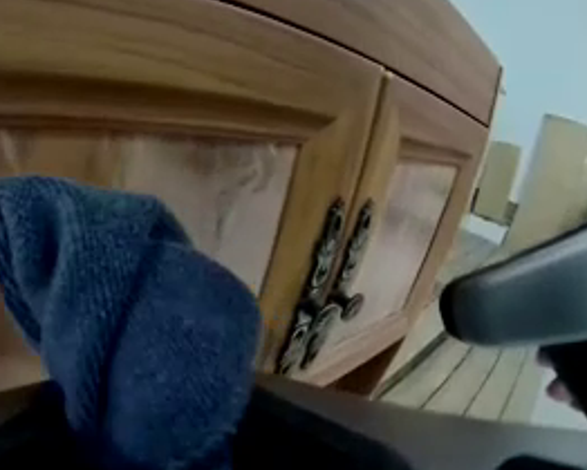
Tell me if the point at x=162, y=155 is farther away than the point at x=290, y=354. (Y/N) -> N
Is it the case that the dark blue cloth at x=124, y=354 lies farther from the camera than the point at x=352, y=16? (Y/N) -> N
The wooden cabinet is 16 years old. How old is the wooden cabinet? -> 16 years old
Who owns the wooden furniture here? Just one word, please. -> Unknown
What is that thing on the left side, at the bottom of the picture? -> A dark blue cloth
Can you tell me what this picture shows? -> A close-up view of a wooden cabinet with two paneled doors and ornate dark metal handles, with a blue cloth in front of it and a wooden floor off to the right.
